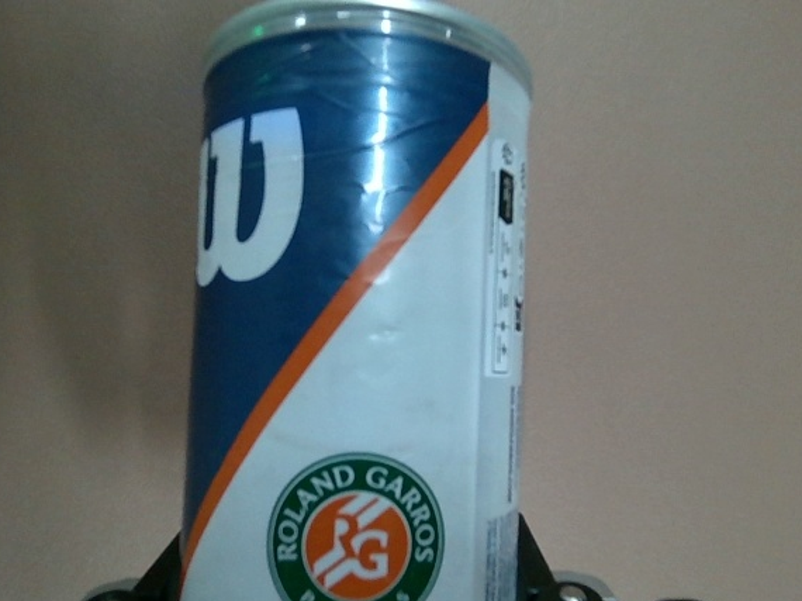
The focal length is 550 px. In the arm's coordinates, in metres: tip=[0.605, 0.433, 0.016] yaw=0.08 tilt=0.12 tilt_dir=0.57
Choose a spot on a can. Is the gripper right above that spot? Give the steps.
Can: at (351, 503)
Spot straight below the gripper: (353, 505)
Gap right in the image ≈ -0.003 m
Gap up in the image ≈ 0.037 m
Image right, in the arm's axes = (cos(yaw), sin(yaw)) = (cos(0.08), sin(0.08)) = (0.997, 0.080)
Image up, in the arm's axes = (-sin(yaw), cos(yaw)) = (-0.080, 0.997)
Move = gap right × image right + gap up × image up = -0.003 × (0.997, 0.080) + 0.037 × (-0.080, 0.997) = (-0.006, 0.037) m
Goal = tip + move = (0.605, 0.433) + (-0.006, 0.037) = (0.599, 0.470) m
Length of the move = √((-0.006)² + 0.037²) = 0.037 m
Lined up (within 0.02 m)? 0.037 ≥ 0.02, so no
